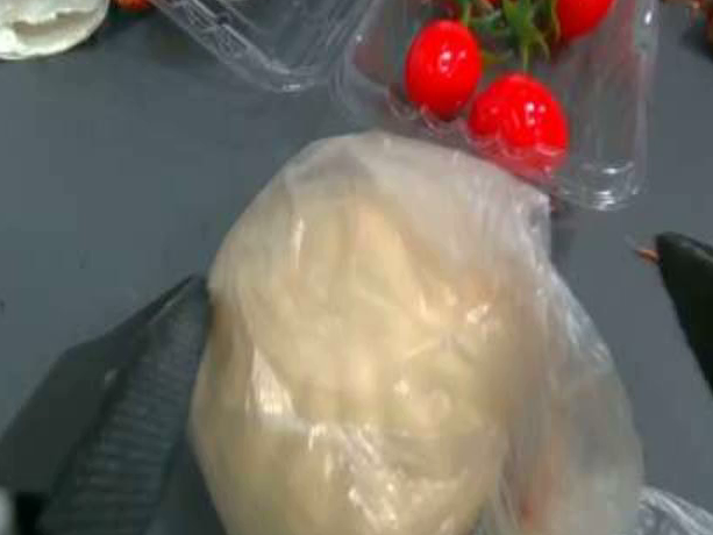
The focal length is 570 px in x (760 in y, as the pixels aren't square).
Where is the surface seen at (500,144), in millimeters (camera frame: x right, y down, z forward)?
(43, -28, 166)

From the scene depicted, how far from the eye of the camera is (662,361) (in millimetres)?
155

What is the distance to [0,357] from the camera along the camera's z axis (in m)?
0.144

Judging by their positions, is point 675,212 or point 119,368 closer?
point 119,368

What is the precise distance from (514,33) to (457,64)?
0.053m

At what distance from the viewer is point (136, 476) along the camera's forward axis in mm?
95

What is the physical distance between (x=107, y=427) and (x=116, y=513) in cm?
1.1

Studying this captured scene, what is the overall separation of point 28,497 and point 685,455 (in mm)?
142

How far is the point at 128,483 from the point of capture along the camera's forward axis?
0.305ft

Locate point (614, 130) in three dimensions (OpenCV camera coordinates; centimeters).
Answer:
(9.4, -3.7, 20.1)

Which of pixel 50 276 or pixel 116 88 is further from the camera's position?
pixel 116 88

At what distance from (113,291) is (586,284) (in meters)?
0.135

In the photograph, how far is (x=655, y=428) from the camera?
0.144 m

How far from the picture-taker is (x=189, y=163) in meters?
0.184

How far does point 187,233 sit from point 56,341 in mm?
40

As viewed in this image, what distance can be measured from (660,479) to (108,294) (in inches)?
5.75

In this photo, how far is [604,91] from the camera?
0.697ft

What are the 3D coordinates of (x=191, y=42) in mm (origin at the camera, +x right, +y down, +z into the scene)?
(-63, -65, 215)

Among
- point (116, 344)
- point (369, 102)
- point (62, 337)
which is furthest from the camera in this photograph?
point (369, 102)

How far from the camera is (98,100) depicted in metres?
0.196

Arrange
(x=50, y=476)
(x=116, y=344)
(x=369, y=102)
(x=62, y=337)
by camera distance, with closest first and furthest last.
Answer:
(x=50, y=476) → (x=116, y=344) → (x=62, y=337) → (x=369, y=102)

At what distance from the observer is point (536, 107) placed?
0.548 ft
